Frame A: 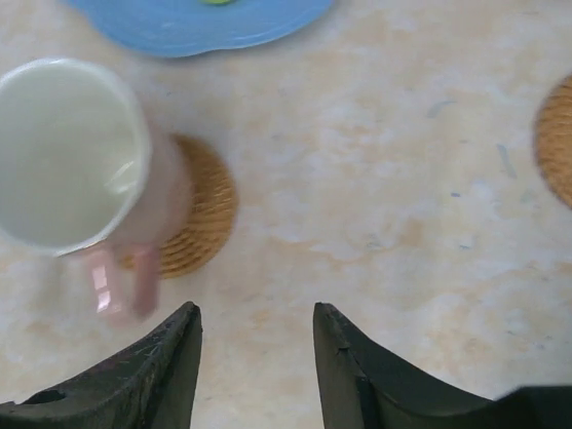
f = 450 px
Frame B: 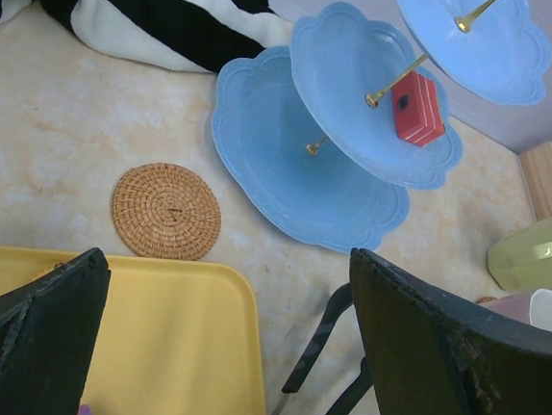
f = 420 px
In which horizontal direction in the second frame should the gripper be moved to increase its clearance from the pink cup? left
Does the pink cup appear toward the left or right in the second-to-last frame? left
